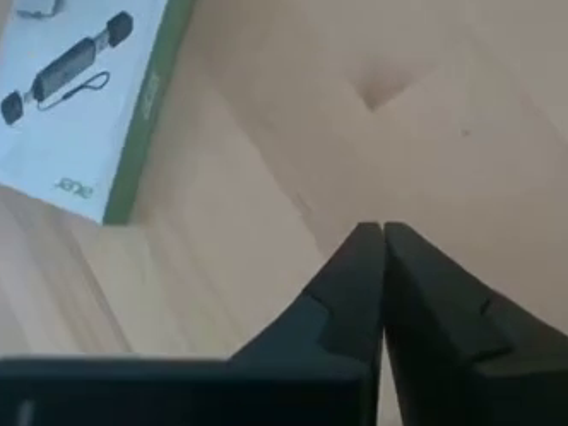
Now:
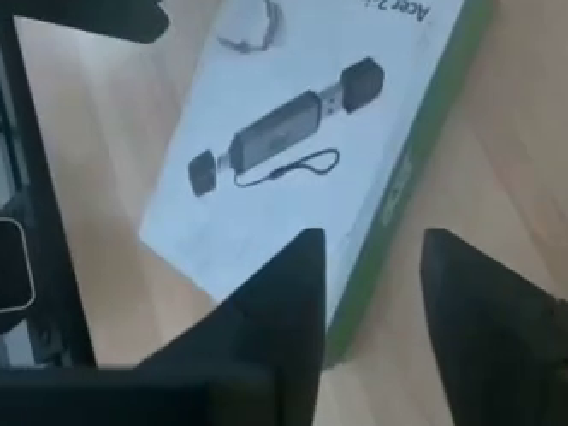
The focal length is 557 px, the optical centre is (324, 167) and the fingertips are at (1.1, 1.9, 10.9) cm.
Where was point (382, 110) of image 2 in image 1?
[133, 42]
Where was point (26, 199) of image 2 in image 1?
out of view
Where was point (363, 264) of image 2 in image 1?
[131, 145]
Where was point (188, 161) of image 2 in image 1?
out of view
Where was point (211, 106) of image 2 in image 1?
[14, 61]
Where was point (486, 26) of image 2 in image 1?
out of view
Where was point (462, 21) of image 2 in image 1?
out of view
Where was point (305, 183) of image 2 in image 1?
[87, 98]
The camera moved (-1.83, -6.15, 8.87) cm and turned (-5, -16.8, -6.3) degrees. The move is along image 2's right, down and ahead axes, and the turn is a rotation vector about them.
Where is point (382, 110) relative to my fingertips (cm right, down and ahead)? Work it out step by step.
In image 1: (133, 42)
Lens distortion: small
Corrected for the turn = (133, 42) rotated by (5, 16.8, 6.3) degrees = (317, -14)
Shift in y = -14 - 110 = -124 px
Pixels from centre = -14 - 167 = -181 px
Depth = (focal length * move down - pixels from centre * move ahead) / shift = (557 * (-6.15) - (-181) * 8.87) / (-124) = (-3425.55 - (-1605.47)) / (-124) = -1820.08 / (-124) = 14.7 cm
Right of the camera = (x - centre x) * depth / focal length = (382 - 324) * 14.7 / 557 = 1.5 cm
Down from the camera = (y - centre y) * depth / focal length = (110 - 167) * 14.7 / 557 = -1.5 cm
Offset = (right, down, depth) - fingertips = (1.5, -1.5, 14.7) - (1.1, 1.9, 10.9) = (0.4, -3.4, 3.8) cm
If I closed now, would that point be between the fingertips? no
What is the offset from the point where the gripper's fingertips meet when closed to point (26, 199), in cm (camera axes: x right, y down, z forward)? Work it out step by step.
In image 1: out of view, so can't triangulate
Depth: about 25.5 cm
Right of the camera: about -13.8 cm
Down from the camera: about 1.5 cm
Offset = (right, down, depth) - fingertips = (-13.8, 1.5, 25.5) - (1.1, 1.9, 10.9) = (-14.9, -0.4, 14.6) cm
If I closed now, would that point be between the fingertips? no
